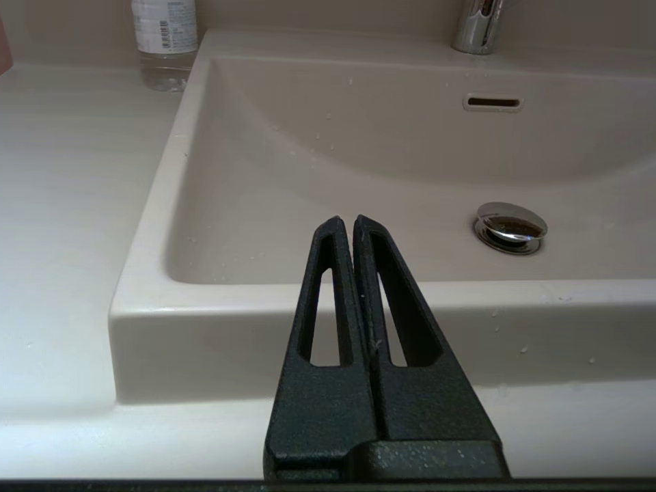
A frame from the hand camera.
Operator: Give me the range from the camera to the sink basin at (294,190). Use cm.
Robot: 42.6 cm
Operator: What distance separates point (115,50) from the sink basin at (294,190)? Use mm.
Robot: 293 mm
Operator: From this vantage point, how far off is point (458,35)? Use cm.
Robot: 53.0 cm
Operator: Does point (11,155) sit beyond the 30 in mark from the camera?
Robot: Nope
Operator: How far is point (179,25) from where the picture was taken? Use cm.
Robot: 46.1 cm
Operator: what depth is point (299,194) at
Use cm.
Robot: 42.6 cm
